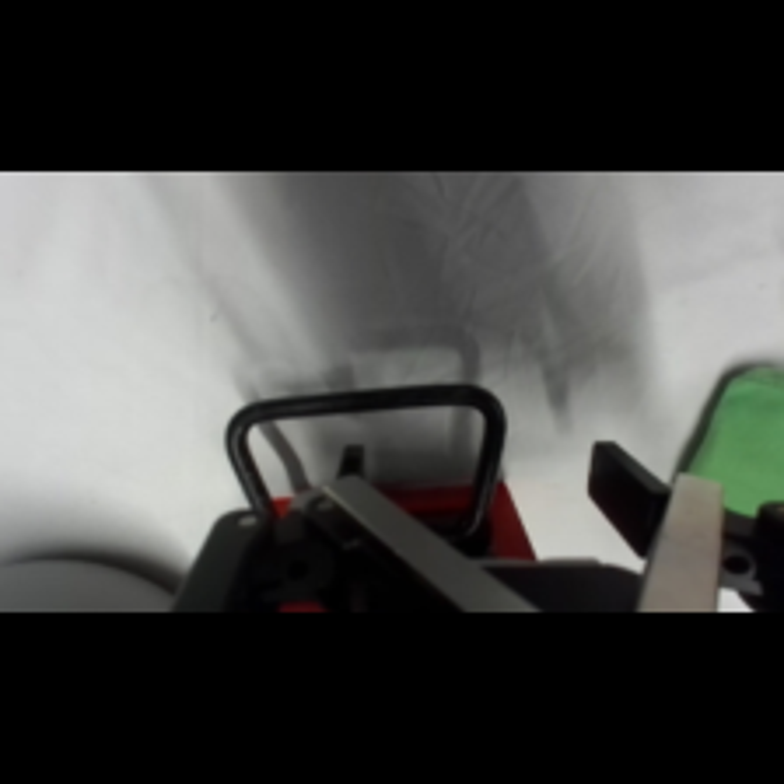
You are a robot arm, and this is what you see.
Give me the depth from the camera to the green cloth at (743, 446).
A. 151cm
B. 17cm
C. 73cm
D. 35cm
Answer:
B.
